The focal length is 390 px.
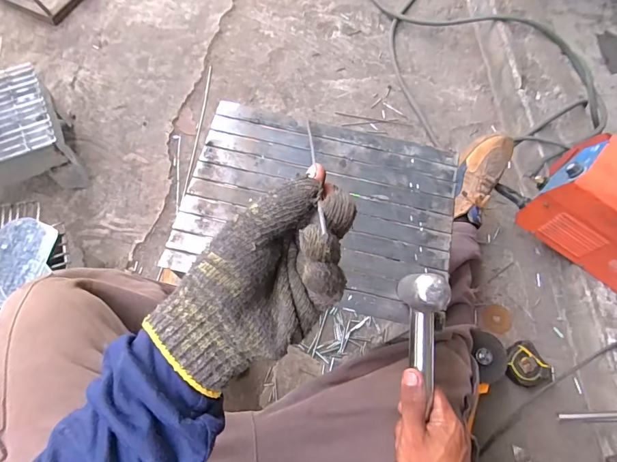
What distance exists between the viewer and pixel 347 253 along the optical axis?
48.9cm

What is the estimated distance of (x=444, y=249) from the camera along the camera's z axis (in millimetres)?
494

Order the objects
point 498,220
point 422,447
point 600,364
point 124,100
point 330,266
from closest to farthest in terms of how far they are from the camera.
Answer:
point 330,266, point 422,447, point 600,364, point 498,220, point 124,100

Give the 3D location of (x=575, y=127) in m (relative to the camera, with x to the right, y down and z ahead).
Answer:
(0.629, -0.246, 0.922)

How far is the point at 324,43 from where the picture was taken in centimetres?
113.9

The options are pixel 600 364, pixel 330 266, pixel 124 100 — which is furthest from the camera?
pixel 124 100

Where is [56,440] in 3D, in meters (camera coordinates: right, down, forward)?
(-0.146, 0.122, 0.227)

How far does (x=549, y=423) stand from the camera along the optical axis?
76.2cm

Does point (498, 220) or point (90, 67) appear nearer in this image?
point (498, 220)

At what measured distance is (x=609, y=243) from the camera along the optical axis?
0.70 m

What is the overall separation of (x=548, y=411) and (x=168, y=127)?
1.07m

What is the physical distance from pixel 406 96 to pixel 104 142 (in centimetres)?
80.2

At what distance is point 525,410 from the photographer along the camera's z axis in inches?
30.46

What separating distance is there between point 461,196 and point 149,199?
2.314ft

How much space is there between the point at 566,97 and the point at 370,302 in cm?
84.6

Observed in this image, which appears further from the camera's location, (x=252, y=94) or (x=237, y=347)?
(x=252, y=94)

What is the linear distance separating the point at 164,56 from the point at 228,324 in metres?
1.08

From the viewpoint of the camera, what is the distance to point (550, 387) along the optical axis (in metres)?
0.78

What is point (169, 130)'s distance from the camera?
1007 mm

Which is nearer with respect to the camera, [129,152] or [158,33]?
[129,152]

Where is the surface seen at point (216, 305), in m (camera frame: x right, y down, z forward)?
(-0.055, 0.045, 0.234)

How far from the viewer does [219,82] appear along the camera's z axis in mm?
1076

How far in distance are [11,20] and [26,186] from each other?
585 millimetres
